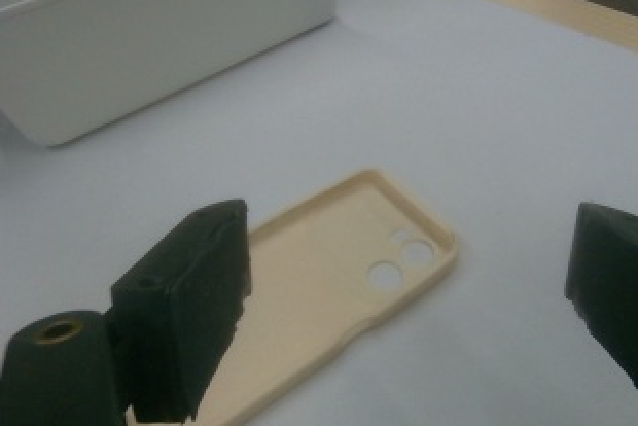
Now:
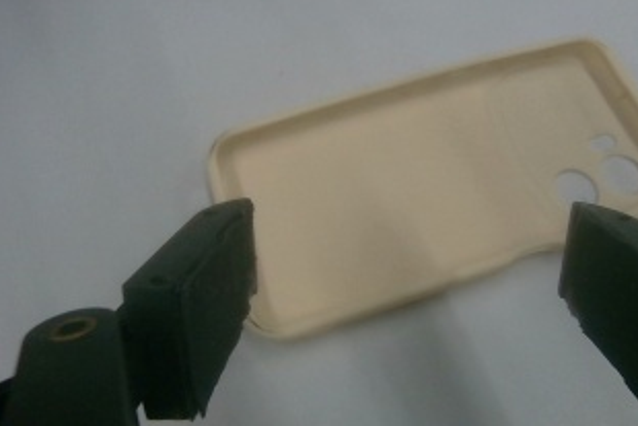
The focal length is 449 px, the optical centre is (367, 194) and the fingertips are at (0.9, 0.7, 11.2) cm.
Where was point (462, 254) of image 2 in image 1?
[308, 348]
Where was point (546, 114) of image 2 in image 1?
[354, 228]
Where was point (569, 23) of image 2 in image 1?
[359, 161]
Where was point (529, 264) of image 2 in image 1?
[362, 341]
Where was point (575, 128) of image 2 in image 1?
[376, 231]
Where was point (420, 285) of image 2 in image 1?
[284, 376]
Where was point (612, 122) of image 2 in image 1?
[402, 219]
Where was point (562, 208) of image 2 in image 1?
[378, 290]
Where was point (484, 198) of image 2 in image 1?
[317, 301]
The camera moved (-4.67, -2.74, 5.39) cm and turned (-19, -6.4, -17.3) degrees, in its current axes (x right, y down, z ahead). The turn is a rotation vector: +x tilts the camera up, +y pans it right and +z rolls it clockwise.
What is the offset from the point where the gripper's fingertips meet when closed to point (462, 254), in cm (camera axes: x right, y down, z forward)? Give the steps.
Match in image 1: (308, 348)
Lens distortion: small
Corrected for the turn = (308, 348) rotated by (19, 6.4, 17.3) degrees = (341, 179)
Parallax in x = 341 − 462 = -121 px
Pixels from centre = 341 − 367 = -26 px
Depth = (focal length × move right − pixels from centre × move ahead) / parallax = (449 × (-4.67) − (-26) × 5.39) / (-121) = (-2096.83 − (-140.14)) / (-121) = -1956.69 / (-121) = 16.2 cm
Right of the camera = (x − centre x) × depth / focal length = (462 − 367) × 16.2 / 449 = 3.4 cm
Down from the camera = (y − centre y) × depth / focal length = (254 − 194) × 16.2 / 449 = 2.2 cm
From the fingertips = (right, down, depth) − fingertips = (3.4, 2.2, 16.2) − (0.9, 0.7, 11.2) = (2.5, 1.5, 5.0) cm
Is that point where the fingertips would close? no
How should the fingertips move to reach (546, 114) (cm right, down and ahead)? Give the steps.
Match in image 1: (354, 228)
Lens distortion: small
Corrected for the turn = (354, 228) rotated by (19, 6.4, 17.3) degrees = (418, 81)
Parallax in x = 418 − 546 = -128 px
Pixels from centre = 418 − 367 = 51 px
Depth = (focal length × move right − pixels from centre × move ahead) / parallax = (449 × (-4.67) − 51 × 5.39) / (-128) = (-2096.83 − 274.89) / (-128) = -2371.72 / (-128) = 18.5 cm
Right of the camera = (x − centre x) × depth / focal length = (546 − 367) × 18.5 / 449 = 7.4 cm
Down from the camera = (y − centre y) × depth / focal length = (114 − 194) × 18.5 / 449 = -3.3 cm
From the fingertips = (right, down, depth) − fingertips = (7.4, -3.3, 18.5) − (0.9, 0.7, 11.2) = (6.5, -4.0, 7.3) cm
Is that point where the fingertips would close? no
